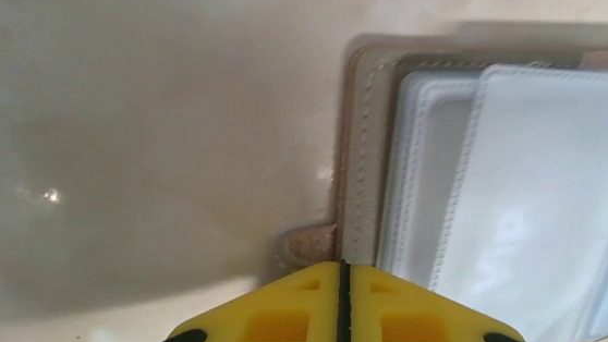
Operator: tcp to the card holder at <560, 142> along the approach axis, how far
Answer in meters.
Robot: 0.022 m.
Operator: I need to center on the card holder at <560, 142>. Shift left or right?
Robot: Right.
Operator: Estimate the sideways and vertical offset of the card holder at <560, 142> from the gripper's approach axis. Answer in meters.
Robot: Right: 0.052 m, up: 0.024 m.
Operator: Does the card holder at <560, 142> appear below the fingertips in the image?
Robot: No.
